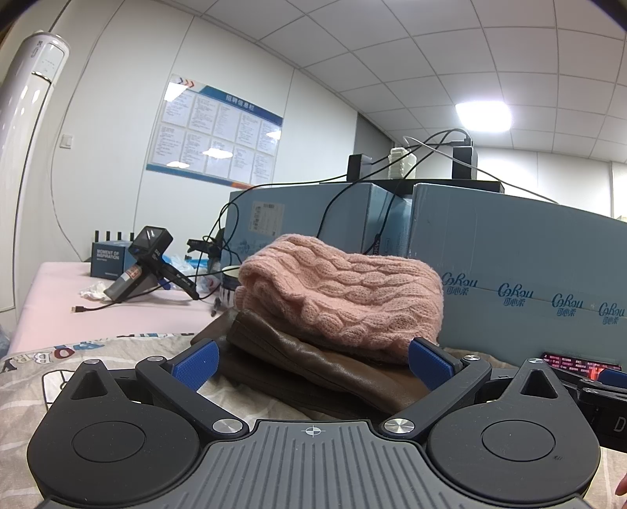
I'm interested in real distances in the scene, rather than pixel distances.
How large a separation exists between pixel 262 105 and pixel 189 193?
108.4 cm

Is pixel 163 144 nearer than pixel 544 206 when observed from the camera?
No

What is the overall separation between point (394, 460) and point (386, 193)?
1.544 feet

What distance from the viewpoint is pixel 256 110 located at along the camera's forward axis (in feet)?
7.623

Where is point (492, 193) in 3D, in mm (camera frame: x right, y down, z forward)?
(247, -107, 350)

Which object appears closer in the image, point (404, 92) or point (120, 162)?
point (120, 162)

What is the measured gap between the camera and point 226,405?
9.03 inches

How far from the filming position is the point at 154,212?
185.9 centimetres

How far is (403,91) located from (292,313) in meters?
3.213

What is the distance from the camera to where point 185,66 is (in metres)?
1.743

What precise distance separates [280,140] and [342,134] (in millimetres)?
974

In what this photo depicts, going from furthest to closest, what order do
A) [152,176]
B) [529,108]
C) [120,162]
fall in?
[529,108] > [152,176] > [120,162]

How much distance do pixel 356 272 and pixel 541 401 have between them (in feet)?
0.885

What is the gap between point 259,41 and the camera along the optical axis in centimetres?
208.2

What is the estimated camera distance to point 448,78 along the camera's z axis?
84.59 inches

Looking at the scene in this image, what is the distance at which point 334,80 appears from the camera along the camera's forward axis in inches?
106.30

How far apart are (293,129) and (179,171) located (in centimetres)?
125.8

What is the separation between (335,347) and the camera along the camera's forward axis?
0.262m

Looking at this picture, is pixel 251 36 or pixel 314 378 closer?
pixel 314 378

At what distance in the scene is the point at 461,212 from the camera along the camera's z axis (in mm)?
372

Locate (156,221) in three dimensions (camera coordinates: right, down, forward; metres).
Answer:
(-1.163, -0.346, 1.881)

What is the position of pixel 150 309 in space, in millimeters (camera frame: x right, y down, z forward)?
(-306, 76, 472)

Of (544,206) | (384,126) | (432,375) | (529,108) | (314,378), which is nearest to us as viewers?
(432,375)
